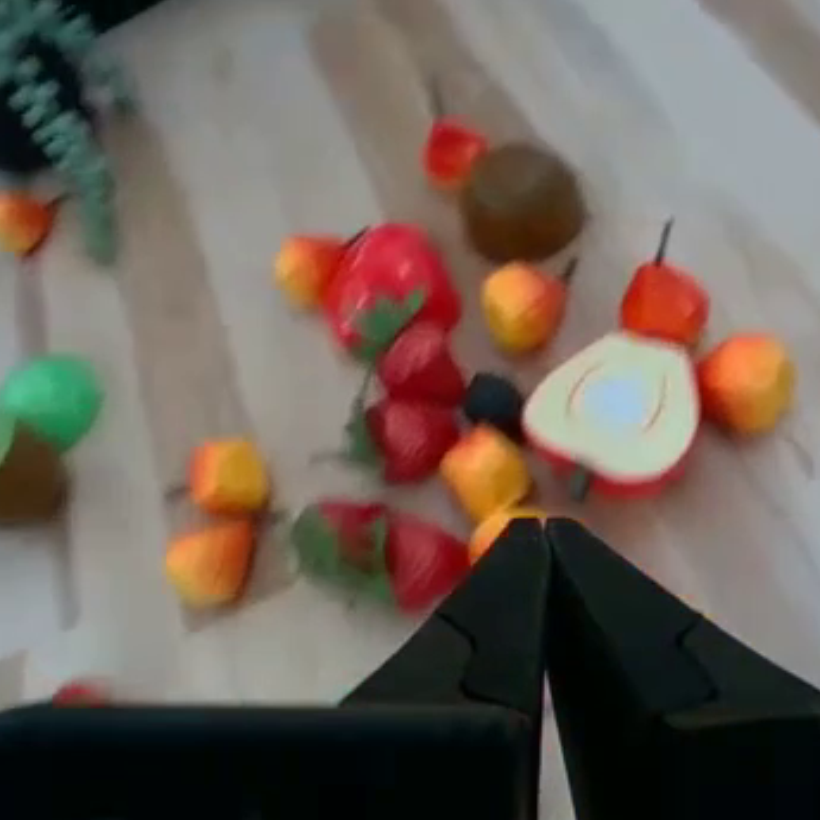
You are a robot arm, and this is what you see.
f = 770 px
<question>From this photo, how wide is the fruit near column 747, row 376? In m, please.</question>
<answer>0.030 metres</answer>
